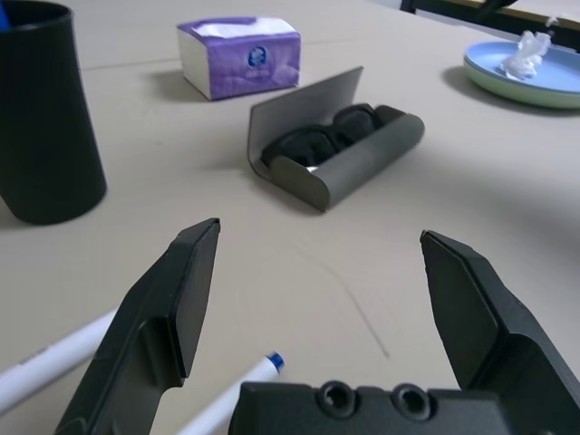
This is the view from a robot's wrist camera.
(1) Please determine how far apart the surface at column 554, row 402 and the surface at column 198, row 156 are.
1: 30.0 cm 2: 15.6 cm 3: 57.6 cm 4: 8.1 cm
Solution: 1
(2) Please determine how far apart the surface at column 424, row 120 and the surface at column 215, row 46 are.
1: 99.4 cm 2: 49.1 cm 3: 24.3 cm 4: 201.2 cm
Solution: 3
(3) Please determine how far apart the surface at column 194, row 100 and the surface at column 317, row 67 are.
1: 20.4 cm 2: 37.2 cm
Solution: 1
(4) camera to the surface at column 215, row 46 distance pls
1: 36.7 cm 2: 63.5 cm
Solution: 1
